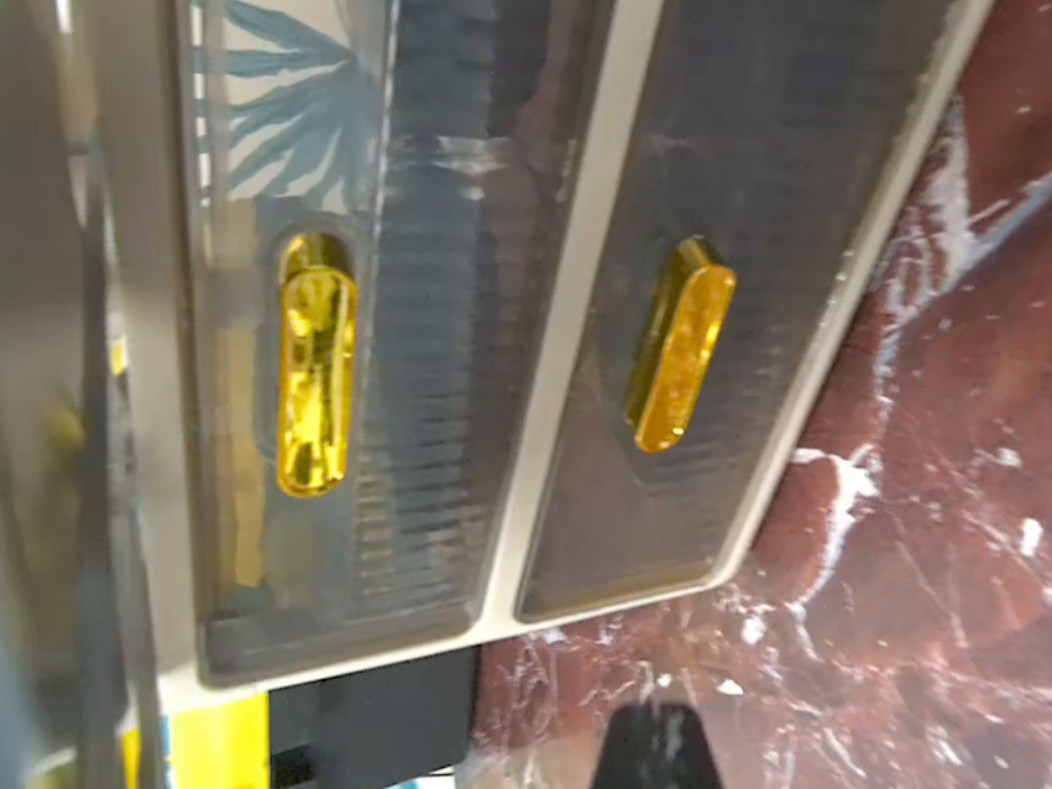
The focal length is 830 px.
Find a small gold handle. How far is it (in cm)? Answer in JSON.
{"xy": [696, 280], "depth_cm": 17.5}
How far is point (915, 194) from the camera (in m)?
0.201
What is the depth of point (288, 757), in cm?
50.1
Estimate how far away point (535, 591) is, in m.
0.224
